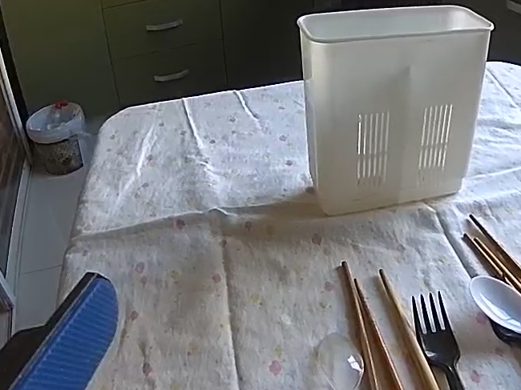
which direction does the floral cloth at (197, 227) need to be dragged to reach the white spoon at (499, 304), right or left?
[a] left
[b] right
[b]

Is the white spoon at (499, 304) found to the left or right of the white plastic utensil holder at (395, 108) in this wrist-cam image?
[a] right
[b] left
[a]

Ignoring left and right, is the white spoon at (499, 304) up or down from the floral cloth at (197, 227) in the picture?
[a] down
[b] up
[a]

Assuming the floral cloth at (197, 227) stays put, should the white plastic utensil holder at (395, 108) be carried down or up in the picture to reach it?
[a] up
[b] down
[b]

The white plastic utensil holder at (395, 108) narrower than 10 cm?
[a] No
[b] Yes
[a]

